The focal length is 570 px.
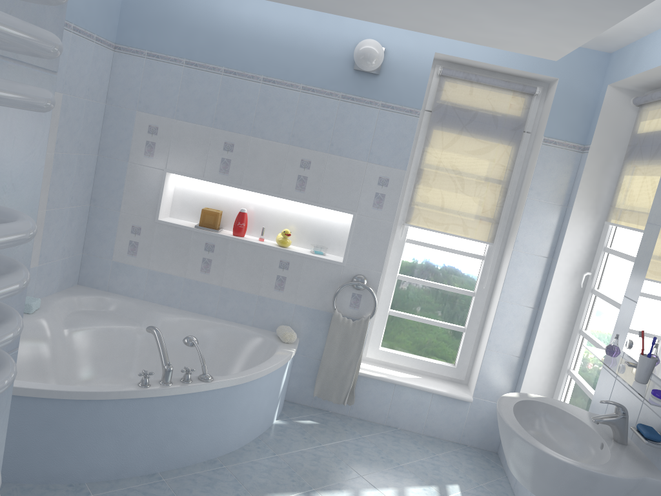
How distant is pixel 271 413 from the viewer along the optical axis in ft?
11.2

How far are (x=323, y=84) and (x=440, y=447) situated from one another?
2.42 metres

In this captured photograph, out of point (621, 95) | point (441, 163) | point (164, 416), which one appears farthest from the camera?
point (441, 163)

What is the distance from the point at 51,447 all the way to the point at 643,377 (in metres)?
2.38

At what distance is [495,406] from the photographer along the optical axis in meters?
3.74

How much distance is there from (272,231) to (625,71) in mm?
2315

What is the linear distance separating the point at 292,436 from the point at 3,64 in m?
3.12

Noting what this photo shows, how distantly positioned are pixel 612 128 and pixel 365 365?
2130mm

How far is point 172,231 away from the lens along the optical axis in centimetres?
377

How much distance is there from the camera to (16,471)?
2.45m

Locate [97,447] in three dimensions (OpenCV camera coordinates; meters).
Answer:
(-1.04, 0.89, 2.55)

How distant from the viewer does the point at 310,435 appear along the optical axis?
11.3 ft

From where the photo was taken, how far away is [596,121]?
11.1 ft

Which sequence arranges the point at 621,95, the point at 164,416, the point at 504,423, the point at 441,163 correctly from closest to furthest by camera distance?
the point at 504,423
the point at 164,416
the point at 621,95
the point at 441,163

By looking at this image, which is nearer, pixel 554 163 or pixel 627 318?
pixel 627 318

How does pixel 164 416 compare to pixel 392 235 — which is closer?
pixel 164 416

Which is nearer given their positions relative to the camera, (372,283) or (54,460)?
(54,460)

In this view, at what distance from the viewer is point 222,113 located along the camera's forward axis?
11.9 feet

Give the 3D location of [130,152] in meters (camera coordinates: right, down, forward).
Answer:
(-1.30, -0.62, 3.72)

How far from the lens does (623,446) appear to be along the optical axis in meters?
2.12

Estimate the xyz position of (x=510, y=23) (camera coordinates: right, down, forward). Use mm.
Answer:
(808, -1008, 2573)

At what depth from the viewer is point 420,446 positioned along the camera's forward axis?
3631 millimetres

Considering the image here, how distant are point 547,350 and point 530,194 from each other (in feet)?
3.19
